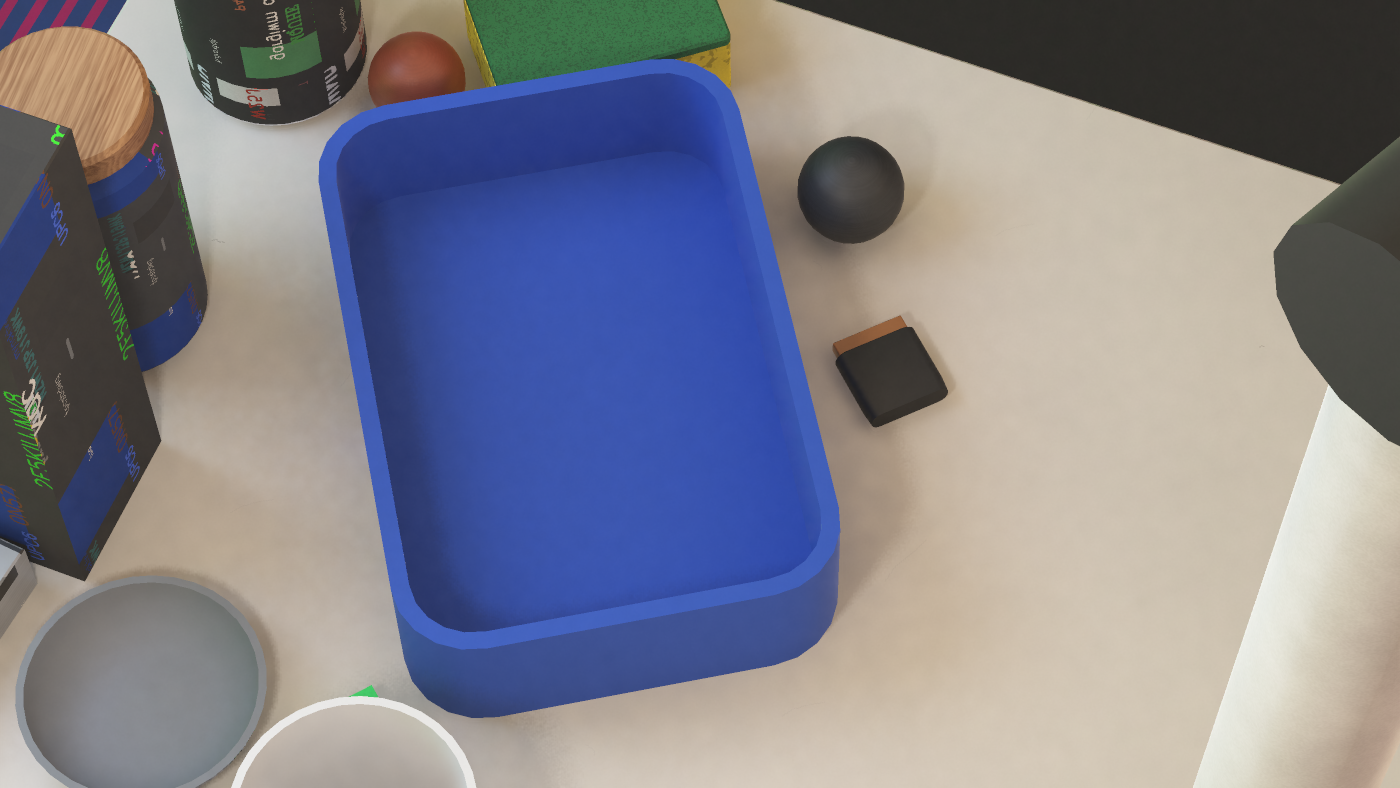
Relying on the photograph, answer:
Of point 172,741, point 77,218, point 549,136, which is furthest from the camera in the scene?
point 549,136

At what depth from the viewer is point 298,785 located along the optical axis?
1307 mm

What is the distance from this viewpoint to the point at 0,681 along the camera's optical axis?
1.383 meters

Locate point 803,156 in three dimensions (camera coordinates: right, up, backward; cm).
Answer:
(4.2, 9.7, -149.8)

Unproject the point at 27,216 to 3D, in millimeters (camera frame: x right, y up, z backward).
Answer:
(-227, 60, -1236)

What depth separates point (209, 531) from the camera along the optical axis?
141.4 cm

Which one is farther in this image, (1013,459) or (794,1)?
(794,1)

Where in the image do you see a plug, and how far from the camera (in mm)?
[889,371], 1434 mm

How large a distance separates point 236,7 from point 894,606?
0.347 metres

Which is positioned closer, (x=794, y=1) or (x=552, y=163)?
(x=552, y=163)

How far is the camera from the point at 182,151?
1.504m

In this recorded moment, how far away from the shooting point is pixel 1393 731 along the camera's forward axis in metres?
0.909

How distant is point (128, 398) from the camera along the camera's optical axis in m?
1.384

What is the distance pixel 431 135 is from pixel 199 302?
11.3 cm

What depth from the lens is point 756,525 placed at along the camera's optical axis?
1409mm

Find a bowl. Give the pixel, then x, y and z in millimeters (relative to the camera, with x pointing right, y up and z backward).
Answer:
[141,686], at (-210, -110, -1377)

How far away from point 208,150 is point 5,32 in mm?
922

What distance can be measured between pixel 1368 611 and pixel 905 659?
551 millimetres

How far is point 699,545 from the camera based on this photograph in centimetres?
140.5
